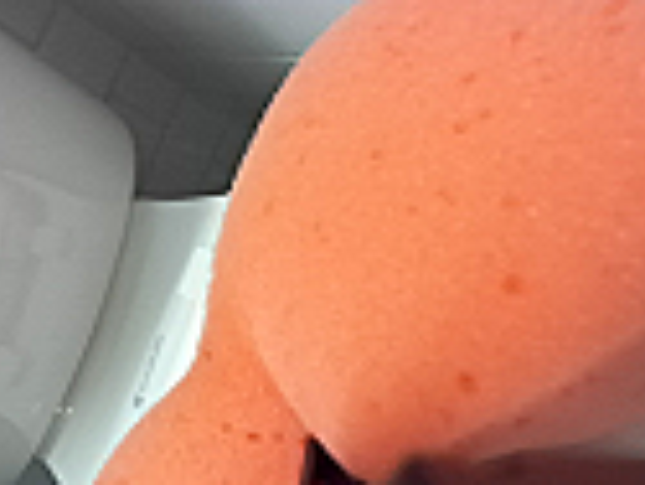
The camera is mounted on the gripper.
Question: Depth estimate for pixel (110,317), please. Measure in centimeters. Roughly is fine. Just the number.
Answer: 32

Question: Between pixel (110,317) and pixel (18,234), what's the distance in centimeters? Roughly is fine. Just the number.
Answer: 9

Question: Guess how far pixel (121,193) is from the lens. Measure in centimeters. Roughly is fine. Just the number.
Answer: 33

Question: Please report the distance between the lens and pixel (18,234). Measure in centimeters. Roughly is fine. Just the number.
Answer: 27

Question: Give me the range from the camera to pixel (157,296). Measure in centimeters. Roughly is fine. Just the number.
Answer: 31

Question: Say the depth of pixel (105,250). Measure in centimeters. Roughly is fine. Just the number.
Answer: 32

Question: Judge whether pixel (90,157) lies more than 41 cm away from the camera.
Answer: No.

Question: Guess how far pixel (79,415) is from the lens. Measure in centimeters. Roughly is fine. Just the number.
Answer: 31

